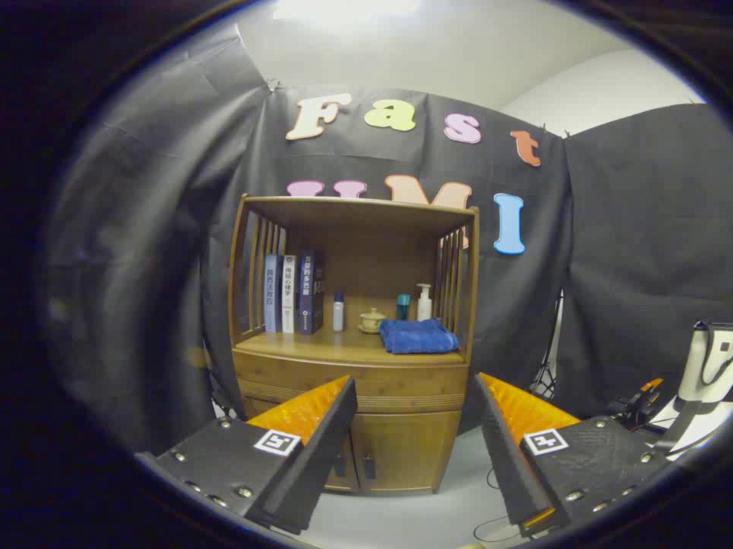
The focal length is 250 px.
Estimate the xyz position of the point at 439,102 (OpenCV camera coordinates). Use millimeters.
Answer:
(290, -986, 910)

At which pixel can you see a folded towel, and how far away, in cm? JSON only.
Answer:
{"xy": [418, 335], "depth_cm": 55.2}

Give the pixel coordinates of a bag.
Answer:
(720, 362)

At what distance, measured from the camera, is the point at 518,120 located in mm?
918

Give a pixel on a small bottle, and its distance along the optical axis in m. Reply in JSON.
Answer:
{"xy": [338, 311], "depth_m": 0.756}

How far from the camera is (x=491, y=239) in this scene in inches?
35.92

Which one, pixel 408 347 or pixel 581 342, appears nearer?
pixel 408 347

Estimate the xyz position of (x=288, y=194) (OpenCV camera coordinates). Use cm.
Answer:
(-31.6, -35.0, 89.6)

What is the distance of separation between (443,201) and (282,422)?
0.973 meters

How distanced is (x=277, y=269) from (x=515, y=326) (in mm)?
981

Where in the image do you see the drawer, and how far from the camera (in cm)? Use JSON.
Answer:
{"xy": [394, 381], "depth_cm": 48.0}

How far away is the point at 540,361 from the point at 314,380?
1163 millimetres

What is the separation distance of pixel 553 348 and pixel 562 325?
163 millimetres

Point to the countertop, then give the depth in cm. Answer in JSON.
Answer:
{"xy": [322, 347], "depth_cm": 57.4}

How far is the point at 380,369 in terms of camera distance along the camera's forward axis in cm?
48.0

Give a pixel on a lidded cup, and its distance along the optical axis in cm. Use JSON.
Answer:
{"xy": [371, 319], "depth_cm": 73.5}

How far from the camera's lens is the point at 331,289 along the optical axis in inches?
33.27

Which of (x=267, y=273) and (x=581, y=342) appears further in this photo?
(x=581, y=342)

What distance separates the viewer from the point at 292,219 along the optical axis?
2.248 ft

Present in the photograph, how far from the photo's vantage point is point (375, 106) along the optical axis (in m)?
0.900

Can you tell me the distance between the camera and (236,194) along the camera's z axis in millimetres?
855

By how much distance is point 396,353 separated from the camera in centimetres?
53.9
